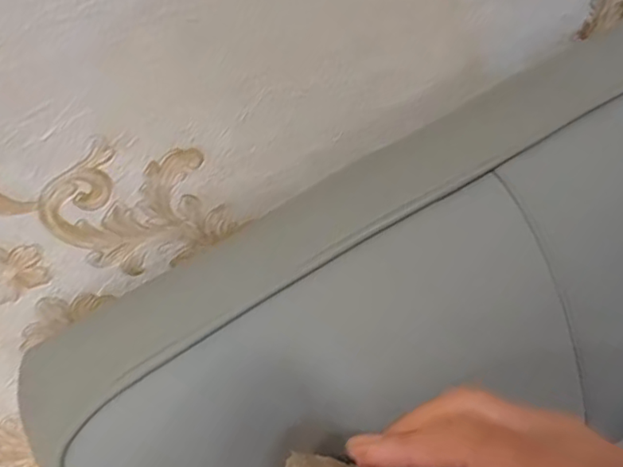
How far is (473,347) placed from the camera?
0.285 m

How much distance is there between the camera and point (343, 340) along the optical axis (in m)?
0.278

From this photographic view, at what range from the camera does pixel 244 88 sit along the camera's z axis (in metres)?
0.326

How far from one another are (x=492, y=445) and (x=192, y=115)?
0.222 meters

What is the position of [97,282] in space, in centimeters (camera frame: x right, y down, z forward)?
(-12.0, 3.0, 35.6)

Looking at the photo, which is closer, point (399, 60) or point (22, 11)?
point (22, 11)

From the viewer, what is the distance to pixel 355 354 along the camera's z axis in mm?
277

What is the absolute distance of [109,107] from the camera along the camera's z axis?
296 millimetres

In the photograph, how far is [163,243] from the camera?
14.37 inches

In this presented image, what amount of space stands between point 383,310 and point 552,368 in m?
0.099

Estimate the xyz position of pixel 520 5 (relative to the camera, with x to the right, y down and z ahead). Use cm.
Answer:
(14.2, -15.0, 39.3)

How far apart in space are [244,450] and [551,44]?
1.200ft

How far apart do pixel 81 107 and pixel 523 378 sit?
249 mm

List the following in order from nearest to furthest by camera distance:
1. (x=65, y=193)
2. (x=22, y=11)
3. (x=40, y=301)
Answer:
1. (x=22, y=11)
2. (x=65, y=193)
3. (x=40, y=301)

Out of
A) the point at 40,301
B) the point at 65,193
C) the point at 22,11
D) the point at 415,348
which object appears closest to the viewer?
the point at 22,11

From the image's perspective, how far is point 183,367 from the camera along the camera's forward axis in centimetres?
27.1

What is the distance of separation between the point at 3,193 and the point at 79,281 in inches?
2.77

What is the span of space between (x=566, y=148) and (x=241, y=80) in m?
0.177

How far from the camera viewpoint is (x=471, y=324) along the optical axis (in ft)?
0.938

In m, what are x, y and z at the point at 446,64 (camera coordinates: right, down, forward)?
(0.092, -0.109, 0.391)

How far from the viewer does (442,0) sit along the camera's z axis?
35.7 cm

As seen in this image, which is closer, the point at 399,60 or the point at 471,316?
the point at 471,316

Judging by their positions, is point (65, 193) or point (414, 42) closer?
point (65, 193)
